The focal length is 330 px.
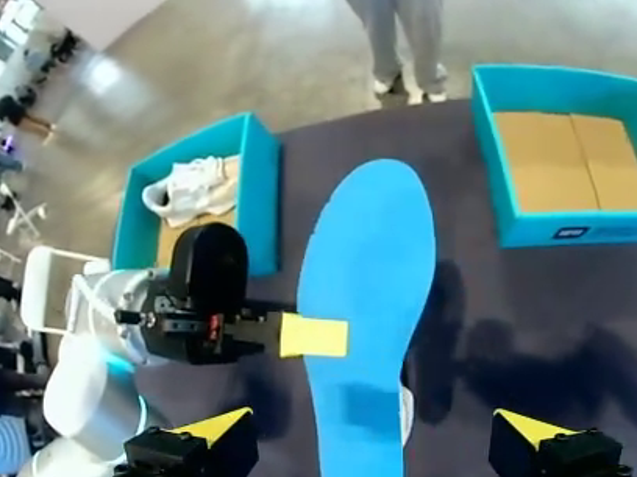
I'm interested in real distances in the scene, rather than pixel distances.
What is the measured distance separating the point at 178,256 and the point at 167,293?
0.031 m

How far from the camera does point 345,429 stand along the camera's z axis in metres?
0.185

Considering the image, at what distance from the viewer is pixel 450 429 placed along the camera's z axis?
0.432m

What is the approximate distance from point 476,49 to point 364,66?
2.264 feet

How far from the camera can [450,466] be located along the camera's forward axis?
0.409m

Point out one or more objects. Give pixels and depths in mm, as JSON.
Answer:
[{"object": "insole", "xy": [369, 318], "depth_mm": 194}]

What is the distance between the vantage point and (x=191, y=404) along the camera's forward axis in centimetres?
63.0

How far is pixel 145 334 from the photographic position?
25.1cm

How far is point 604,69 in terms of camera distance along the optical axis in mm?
1268

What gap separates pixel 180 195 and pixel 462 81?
158.8 centimetres

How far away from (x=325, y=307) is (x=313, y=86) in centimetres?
193.0

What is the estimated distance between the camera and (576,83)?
0.426 metres

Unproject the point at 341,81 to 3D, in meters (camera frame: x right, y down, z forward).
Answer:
(0.098, -0.941, 1.806)

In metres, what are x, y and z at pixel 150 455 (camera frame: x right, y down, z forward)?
(-0.045, 0.050, 0.061)

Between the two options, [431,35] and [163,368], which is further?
[431,35]

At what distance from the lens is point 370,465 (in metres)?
0.175

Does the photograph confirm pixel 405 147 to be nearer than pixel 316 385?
No

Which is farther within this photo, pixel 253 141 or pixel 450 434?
pixel 253 141
